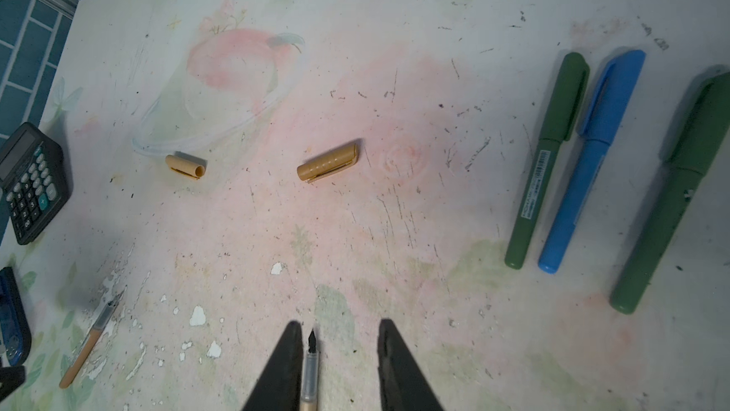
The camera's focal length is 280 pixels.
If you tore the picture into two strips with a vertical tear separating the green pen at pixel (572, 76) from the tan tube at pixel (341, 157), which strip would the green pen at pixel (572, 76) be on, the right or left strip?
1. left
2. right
2
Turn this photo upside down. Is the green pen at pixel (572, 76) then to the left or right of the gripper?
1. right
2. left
2
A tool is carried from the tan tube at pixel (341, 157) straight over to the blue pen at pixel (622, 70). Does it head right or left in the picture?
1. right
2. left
1
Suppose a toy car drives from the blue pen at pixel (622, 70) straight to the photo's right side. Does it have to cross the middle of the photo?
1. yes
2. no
2
